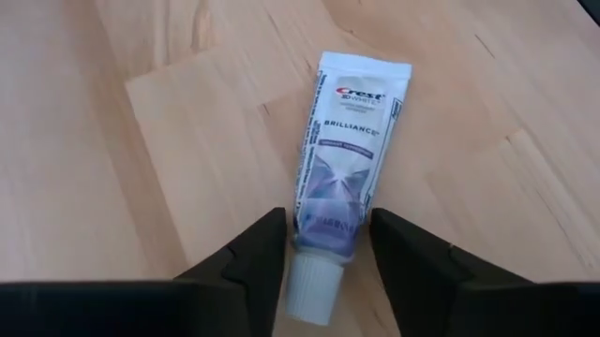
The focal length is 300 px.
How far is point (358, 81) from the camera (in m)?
0.100
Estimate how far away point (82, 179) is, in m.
0.104
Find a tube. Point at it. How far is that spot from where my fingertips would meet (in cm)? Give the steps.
Where the fingertips would meet: at (330, 224), depth ≈ 11.0 cm
Tube: at (361, 85), depth ≈ 9.9 cm
Ahead = object depth − fingertip depth = 9.9 − 11.0 = -1.1 cm
Right of the fingertips ≈ 0.9 cm
Down from the fingertips ≈ -4.7 cm
Distance = √(ahead² + right² + down²) = √((-1.1)² + 0.9² + (-4.7)²) = 4.9 cm
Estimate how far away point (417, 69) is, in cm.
11.4
